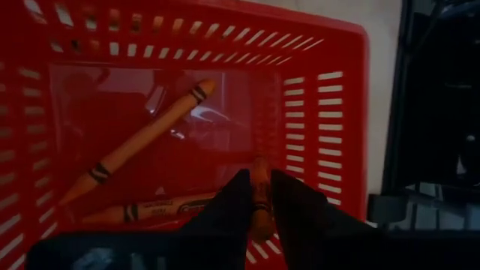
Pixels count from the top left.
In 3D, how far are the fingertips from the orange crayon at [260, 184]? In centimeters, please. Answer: 1.2
